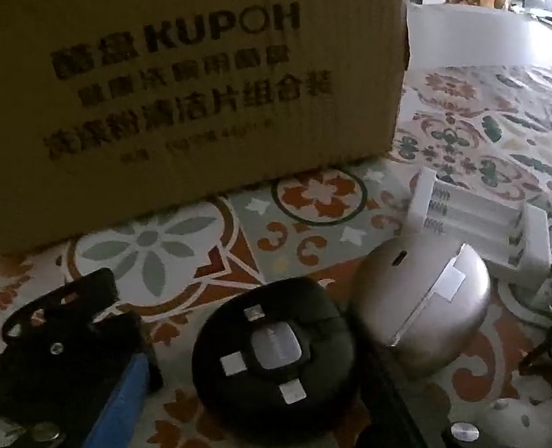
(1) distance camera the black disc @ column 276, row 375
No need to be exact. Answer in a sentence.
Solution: Seen from the camera, the black disc @ column 276, row 375 lies at a depth of 11 centimeters.
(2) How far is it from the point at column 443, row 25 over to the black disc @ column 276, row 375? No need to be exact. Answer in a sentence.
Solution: distance from the point at column 443, row 25 to the black disc @ column 276, row 375 is roughly 56 centimeters
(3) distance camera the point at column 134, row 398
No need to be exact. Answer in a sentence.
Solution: From where the picture was taken, the point at column 134, row 398 is about 9 centimeters away.
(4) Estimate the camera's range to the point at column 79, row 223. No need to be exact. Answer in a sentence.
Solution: The point at column 79, row 223 has a depth from the camera of 17 centimeters.
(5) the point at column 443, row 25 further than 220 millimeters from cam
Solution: Yep.
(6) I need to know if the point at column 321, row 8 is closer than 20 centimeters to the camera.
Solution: Yep.
